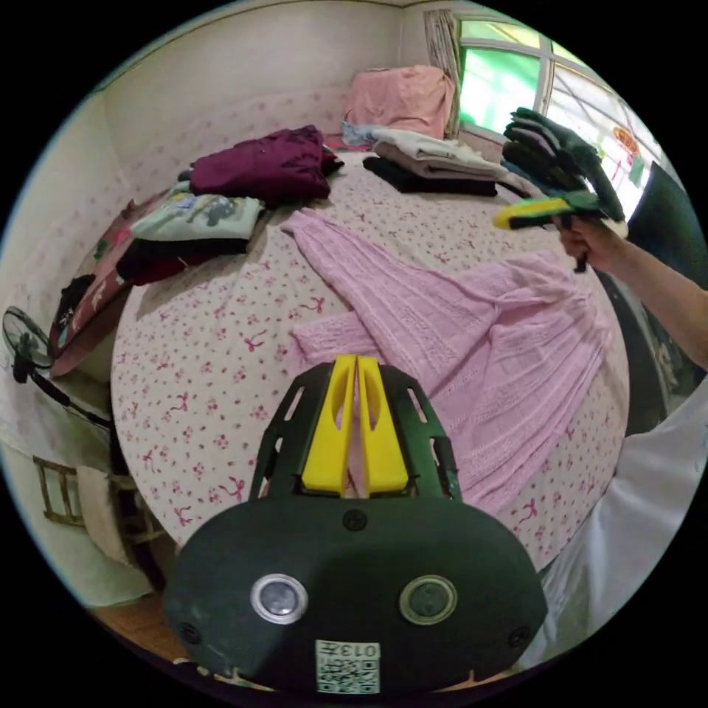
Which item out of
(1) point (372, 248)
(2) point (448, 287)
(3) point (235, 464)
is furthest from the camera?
(1) point (372, 248)

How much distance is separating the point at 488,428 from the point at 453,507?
0.184m

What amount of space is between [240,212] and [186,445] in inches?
15.66

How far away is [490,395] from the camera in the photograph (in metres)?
0.198

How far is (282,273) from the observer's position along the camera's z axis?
315mm

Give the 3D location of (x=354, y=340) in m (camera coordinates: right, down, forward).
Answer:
(-0.002, -0.023, 0.251)

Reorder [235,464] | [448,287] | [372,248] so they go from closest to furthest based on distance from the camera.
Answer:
1. [235,464]
2. [448,287]
3. [372,248]

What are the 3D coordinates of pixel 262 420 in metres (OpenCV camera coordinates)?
(-0.108, 0.070, 0.219)

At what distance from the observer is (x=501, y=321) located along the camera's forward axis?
0.870ft

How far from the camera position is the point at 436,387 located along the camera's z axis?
22.8 cm

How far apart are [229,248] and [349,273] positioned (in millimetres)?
241

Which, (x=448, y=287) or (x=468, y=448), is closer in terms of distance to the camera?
(x=468, y=448)

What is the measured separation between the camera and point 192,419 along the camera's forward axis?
21.5 cm

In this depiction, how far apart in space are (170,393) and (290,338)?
0.678 ft

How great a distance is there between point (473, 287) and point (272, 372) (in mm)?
321

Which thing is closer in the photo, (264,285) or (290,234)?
(264,285)

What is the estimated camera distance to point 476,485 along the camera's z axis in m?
0.168

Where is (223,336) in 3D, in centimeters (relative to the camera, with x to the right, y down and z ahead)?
(-19.2, -3.3, 26.5)

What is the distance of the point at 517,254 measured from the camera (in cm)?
35.3

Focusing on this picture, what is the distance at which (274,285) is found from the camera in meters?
0.304

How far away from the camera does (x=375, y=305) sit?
0.894 feet

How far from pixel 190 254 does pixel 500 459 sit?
585 millimetres
